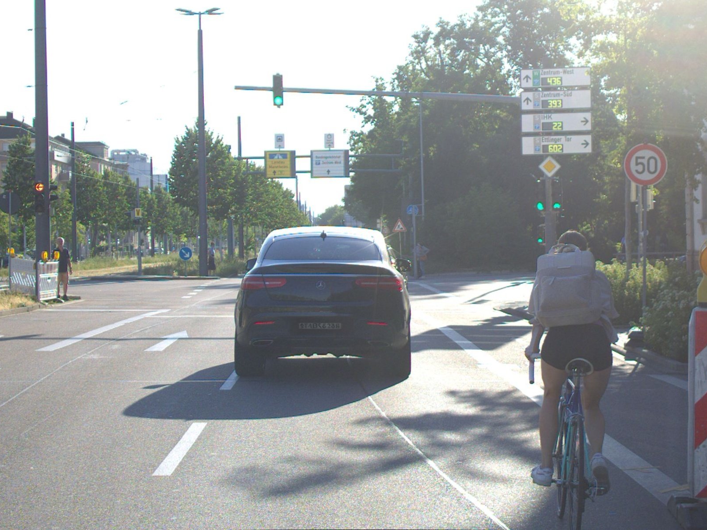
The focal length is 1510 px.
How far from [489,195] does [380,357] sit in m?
58.4

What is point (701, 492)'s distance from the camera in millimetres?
9500

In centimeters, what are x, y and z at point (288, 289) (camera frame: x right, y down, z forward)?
(-70, 26, 1636)

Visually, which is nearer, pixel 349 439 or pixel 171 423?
pixel 349 439

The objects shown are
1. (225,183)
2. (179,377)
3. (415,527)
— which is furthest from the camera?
(225,183)

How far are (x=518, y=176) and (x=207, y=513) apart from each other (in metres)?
69.3

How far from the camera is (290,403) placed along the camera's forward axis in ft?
48.0

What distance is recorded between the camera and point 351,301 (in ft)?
53.1

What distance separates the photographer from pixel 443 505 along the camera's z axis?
8887mm

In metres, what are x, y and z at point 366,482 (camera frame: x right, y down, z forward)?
(0.09, 1.39, 9.76)

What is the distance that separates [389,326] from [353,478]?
643 centimetres

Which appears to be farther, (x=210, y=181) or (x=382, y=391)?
(x=210, y=181)

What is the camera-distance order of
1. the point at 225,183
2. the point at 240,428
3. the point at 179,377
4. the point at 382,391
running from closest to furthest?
the point at 240,428, the point at 382,391, the point at 179,377, the point at 225,183

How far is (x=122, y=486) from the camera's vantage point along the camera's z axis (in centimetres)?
964

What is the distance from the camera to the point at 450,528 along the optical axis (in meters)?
8.13

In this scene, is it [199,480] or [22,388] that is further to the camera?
[22,388]

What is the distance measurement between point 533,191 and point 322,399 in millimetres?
64891

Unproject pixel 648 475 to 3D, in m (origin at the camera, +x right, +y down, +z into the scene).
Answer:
(1.98, 1.40, 10.15)

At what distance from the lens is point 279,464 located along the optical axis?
10.6 m

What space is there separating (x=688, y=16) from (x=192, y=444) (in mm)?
11016

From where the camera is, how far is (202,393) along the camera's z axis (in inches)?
616

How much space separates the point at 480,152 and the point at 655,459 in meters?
69.0

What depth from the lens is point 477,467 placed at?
10.4m
